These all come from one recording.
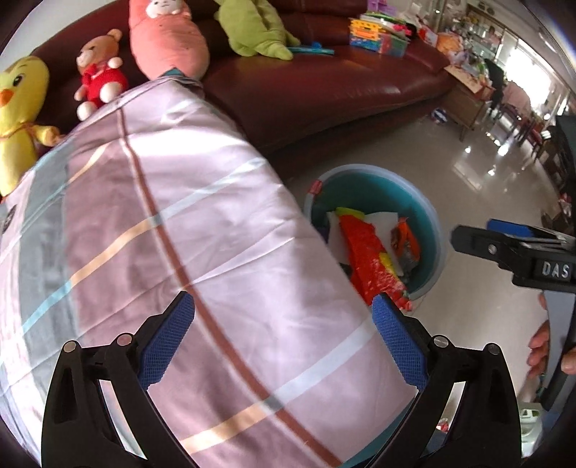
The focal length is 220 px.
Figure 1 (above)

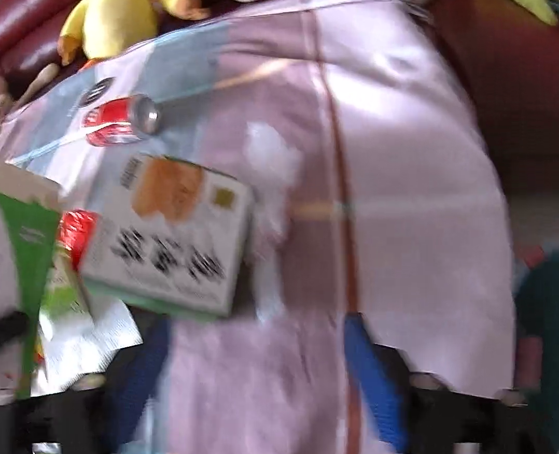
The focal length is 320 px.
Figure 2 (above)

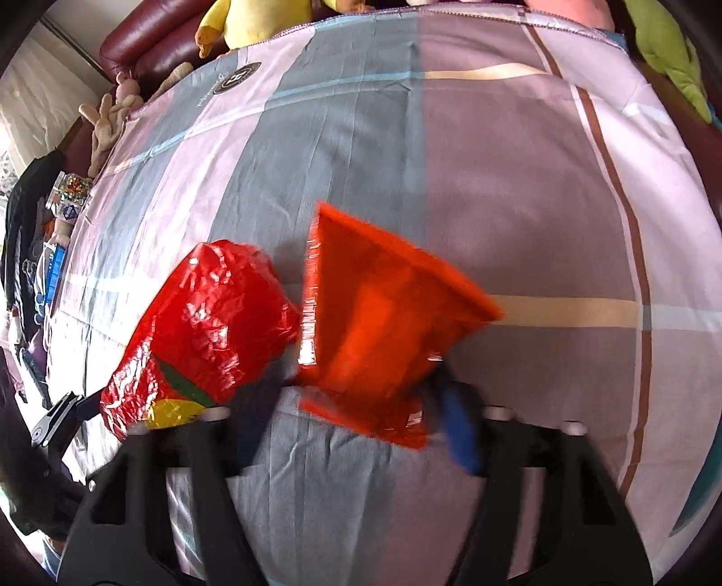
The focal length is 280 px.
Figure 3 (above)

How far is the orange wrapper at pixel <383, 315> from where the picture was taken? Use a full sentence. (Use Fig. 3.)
Along the camera's viewing axis, the orange wrapper at pixel <383, 315> is 9.9 cm out.
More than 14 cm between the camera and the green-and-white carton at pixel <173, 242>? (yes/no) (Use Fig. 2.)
yes
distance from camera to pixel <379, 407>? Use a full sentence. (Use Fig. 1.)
Looking through the camera, pixel <379, 407> is about 13.0 cm away.
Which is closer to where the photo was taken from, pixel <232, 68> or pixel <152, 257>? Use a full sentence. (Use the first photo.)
Comparing pixel <232, 68> with pixel <152, 257>, the nearer to the camera is pixel <152, 257>.
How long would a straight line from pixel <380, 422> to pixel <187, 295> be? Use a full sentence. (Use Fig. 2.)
Measured in 3D, the distance from pixel <380, 422> to pixel <187, 295> is 13.8 cm.
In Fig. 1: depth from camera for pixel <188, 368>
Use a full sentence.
The distance from the camera to pixel <188, 368> is 14.4 cm.
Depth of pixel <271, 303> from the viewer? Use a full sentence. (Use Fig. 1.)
The scene depth at pixel <271, 303> is 17.3 cm.
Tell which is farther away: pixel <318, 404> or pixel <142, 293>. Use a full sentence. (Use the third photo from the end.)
Of pixel <318, 404> and pixel <142, 293>, the more distant from the viewpoint is pixel <142, 293>.
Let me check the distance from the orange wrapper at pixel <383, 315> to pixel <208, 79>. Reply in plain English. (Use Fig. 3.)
Straight-line distance, the orange wrapper at pixel <383, 315> to pixel <208, 79>: 50.7 cm.
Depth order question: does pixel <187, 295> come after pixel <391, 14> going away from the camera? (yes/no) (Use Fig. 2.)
no
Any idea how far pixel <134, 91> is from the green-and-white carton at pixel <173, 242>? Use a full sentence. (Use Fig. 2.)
The green-and-white carton at pixel <173, 242> lies at a distance from pixel <134, 91> of about 37.1 cm.
